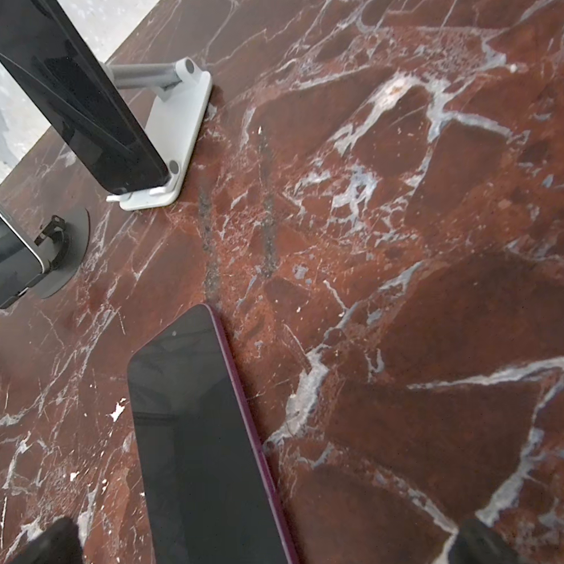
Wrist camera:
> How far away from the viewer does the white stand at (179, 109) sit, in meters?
0.305
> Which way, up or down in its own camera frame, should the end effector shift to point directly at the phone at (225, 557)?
down
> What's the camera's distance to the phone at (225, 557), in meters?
0.169
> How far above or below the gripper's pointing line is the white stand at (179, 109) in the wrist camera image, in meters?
0.087 up
